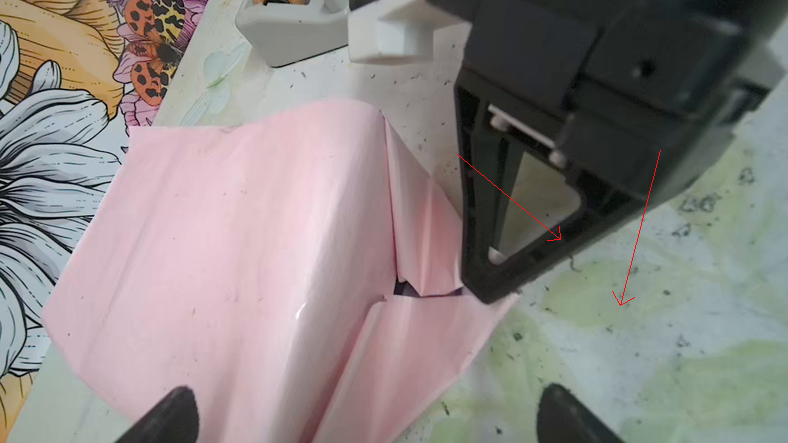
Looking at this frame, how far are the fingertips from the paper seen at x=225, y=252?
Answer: About 8.7 cm.
